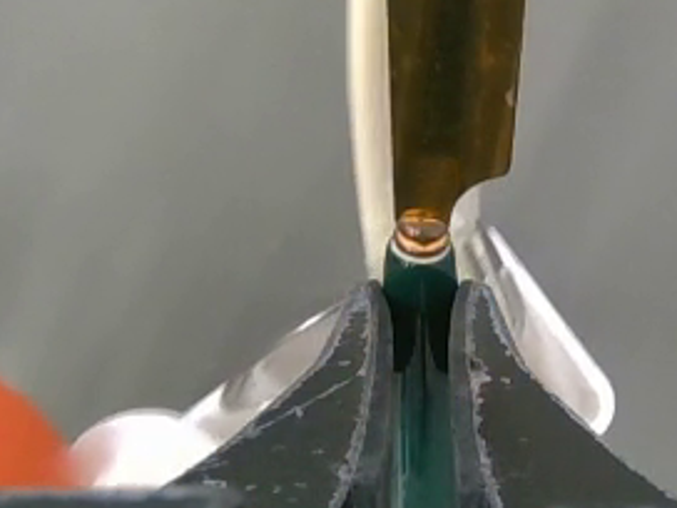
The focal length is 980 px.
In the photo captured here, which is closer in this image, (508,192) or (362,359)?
(362,359)

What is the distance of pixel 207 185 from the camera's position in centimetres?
32.1

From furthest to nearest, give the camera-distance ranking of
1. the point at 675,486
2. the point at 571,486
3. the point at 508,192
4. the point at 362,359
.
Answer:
the point at 508,192
the point at 675,486
the point at 362,359
the point at 571,486

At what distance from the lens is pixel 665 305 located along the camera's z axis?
0.295 metres

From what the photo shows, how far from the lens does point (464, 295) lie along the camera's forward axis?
13.9cm

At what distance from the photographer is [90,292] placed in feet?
1.052

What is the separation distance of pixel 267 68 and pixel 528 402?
0.242m

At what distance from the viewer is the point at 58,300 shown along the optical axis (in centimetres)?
32.2

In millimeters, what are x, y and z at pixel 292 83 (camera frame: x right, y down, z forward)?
(-15, -56, 323)

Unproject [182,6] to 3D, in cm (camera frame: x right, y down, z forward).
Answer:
(-5.2, -8.4, 33.2)

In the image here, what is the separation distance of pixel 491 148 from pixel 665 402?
198 millimetres

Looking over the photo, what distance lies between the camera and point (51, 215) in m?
0.326

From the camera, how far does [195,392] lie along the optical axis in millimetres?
311

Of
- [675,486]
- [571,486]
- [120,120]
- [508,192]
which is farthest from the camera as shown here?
[120,120]

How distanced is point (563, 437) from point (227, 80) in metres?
0.254

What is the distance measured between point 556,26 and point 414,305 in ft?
0.686

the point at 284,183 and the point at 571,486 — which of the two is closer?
the point at 571,486

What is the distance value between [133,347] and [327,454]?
238 millimetres

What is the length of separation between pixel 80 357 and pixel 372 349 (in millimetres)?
219

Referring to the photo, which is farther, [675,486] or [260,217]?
[260,217]

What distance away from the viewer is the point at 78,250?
32.3 centimetres

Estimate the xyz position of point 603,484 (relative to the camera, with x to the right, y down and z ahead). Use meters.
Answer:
(0.022, 0.019, 0.079)

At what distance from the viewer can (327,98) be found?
32.0cm
